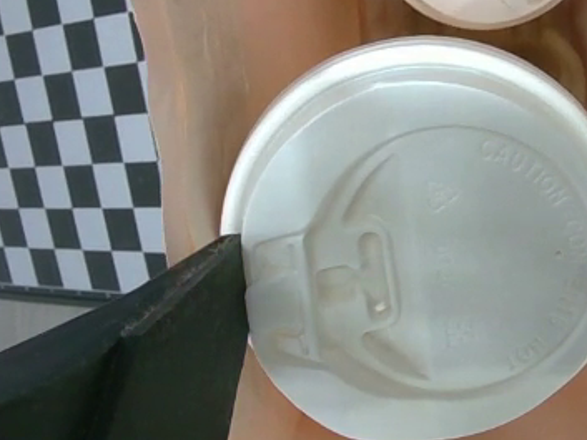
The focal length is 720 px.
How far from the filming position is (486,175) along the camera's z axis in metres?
0.138

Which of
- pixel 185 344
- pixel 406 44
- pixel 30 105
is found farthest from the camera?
pixel 30 105

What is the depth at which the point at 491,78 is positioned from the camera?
0.133 meters

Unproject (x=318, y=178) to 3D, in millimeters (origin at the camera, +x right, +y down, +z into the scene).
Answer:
(5, -8, 141)

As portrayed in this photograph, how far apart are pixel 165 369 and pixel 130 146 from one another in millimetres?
477

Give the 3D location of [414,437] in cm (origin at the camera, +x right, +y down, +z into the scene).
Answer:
(2.6, 4.7, 15.6)

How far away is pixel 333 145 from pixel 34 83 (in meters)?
0.527

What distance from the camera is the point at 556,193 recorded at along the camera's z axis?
0.136m

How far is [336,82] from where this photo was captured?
0.451 ft

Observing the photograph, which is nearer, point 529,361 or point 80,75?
point 529,361

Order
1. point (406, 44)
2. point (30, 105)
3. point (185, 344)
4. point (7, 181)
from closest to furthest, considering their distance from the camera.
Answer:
point (185, 344) → point (406, 44) → point (30, 105) → point (7, 181)

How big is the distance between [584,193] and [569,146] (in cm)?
1.0

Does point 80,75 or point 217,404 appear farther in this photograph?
point 80,75

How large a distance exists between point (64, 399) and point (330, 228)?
7.3 centimetres

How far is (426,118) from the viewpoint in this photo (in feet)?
0.445

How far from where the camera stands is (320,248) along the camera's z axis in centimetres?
14.6

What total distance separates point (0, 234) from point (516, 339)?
0.630 m

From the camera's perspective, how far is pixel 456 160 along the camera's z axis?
0.138m

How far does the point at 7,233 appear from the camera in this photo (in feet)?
2.279

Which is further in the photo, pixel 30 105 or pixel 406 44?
pixel 30 105

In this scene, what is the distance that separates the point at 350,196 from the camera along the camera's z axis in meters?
0.142

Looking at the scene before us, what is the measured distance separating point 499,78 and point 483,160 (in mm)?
16

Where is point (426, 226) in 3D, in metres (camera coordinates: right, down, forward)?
(0.027, 0.001, 0.143)
